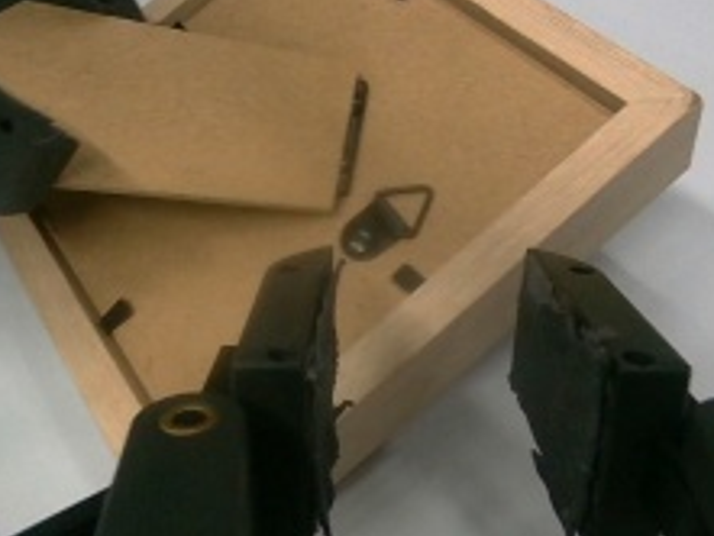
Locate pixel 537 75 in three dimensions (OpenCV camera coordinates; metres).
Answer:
(0.035, -0.038, 0.137)

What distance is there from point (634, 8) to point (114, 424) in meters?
0.184

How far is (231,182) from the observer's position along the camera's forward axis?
0.448 ft

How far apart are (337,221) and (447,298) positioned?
1.18 inches

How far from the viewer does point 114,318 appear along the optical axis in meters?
0.143

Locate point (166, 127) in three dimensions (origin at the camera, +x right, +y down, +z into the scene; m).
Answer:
(-0.037, -0.027, 0.137)

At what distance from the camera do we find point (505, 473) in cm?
14.0

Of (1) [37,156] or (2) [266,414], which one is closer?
(2) [266,414]

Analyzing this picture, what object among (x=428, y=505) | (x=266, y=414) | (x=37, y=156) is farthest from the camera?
(x=428, y=505)

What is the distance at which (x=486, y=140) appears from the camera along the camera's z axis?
0.137 meters

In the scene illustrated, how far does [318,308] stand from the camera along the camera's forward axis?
8.1 centimetres

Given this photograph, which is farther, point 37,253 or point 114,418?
point 37,253

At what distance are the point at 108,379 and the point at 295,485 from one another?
0.073 metres

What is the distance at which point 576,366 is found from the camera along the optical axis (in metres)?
0.078

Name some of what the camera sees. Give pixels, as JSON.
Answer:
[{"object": "metal hanger", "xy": [389, 224]}]

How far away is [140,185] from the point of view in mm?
132

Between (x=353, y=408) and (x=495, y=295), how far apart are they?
0.107 feet

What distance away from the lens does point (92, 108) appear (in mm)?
135
